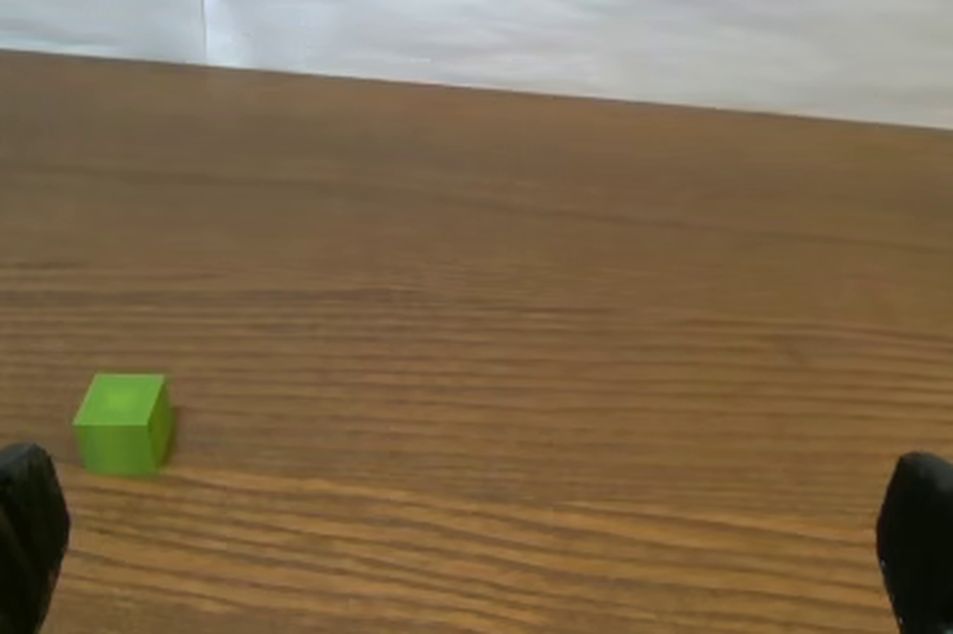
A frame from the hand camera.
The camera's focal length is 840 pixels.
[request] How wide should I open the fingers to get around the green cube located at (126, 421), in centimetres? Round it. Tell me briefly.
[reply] In reality, the green cube located at (126, 421) is 3 centimeters wide.
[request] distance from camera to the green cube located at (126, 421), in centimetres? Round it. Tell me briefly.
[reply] The green cube located at (126, 421) lies at roughly 30 centimeters from the camera.
